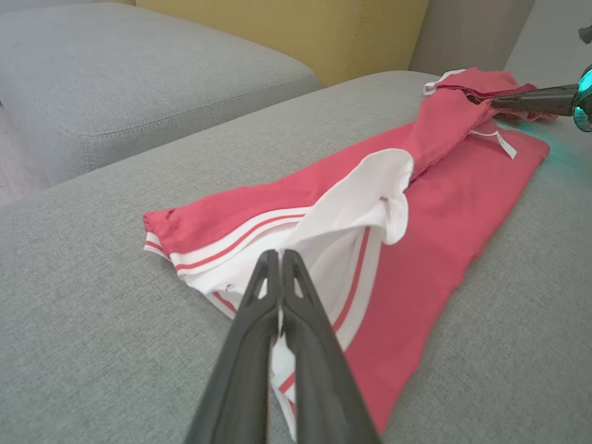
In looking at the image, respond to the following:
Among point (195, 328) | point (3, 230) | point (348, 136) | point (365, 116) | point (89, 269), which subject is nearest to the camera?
point (195, 328)

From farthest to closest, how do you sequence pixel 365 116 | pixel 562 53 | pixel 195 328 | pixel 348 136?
pixel 562 53 > pixel 365 116 > pixel 348 136 > pixel 195 328

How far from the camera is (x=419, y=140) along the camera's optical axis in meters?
0.307

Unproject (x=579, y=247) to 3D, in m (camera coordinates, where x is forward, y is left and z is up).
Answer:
(0.262, -0.245, -0.022)

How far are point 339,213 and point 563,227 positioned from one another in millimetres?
258

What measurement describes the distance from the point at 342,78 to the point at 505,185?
1.760 ft

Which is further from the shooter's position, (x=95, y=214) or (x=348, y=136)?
(x=348, y=136)

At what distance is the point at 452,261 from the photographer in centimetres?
20.7

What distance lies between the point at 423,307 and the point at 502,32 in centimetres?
90.4

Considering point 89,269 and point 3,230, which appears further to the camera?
point 3,230

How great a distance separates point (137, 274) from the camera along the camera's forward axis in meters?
0.189

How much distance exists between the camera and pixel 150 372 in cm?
14.6

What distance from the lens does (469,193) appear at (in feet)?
0.892

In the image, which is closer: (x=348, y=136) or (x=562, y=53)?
(x=348, y=136)

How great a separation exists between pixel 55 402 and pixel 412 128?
0.372 meters

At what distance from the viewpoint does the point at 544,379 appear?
174 mm

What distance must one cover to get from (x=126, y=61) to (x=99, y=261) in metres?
0.515

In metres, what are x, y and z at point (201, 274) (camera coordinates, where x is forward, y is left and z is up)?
(0.173, 0.055, -0.031)

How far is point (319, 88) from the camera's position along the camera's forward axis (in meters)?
0.708

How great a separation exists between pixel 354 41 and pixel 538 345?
2.254 ft

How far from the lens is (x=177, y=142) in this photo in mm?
347

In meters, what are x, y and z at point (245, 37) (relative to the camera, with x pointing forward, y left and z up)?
(0.857, 0.144, 0.522)

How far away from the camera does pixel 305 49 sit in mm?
743
